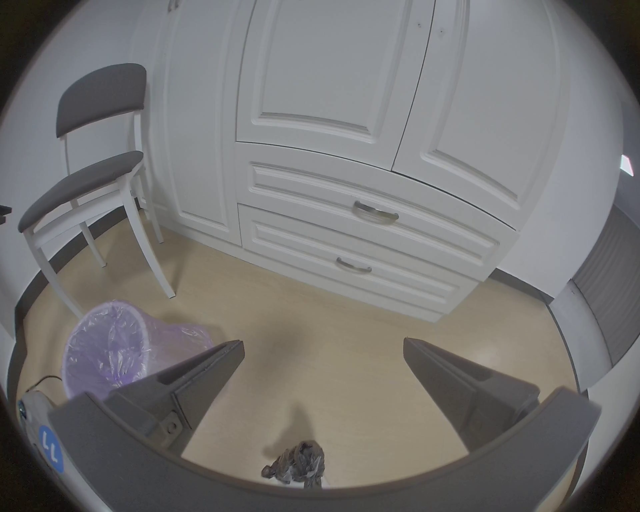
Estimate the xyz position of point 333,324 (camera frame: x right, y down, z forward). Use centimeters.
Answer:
(4.6, 21.9, 53.6)

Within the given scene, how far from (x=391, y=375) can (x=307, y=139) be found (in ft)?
2.16

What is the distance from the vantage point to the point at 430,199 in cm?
33.6

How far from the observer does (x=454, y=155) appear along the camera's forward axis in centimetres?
27.5

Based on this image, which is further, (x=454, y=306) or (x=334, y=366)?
(x=454, y=306)

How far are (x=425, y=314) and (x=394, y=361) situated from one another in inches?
8.56

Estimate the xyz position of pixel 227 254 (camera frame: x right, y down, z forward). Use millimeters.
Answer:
(-392, -9, 682)

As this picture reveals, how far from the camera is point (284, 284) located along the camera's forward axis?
624 millimetres

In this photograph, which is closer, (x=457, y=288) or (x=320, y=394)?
(x=320, y=394)

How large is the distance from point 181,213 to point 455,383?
0.89 metres

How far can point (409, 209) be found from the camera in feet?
1.20

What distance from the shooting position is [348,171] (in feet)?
1.17

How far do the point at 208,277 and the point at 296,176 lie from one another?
1.595 ft

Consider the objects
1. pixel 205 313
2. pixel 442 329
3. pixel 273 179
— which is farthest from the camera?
pixel 442 329

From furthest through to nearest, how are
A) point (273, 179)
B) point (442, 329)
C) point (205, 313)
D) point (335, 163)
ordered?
point (442, 329) > point (205, 313) > point (273, 179) > point (335, 163)

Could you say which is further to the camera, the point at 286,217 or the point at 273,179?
the point at 286,217

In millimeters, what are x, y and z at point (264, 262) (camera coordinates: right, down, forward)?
(-210, 24, 638)

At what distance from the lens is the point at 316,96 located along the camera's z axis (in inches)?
11.10

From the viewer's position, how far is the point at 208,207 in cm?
54.6

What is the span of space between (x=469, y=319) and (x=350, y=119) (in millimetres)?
918

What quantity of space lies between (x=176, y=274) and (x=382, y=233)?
0.74 metres

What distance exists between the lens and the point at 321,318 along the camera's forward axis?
54.4cm

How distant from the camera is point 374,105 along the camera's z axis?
268 mm
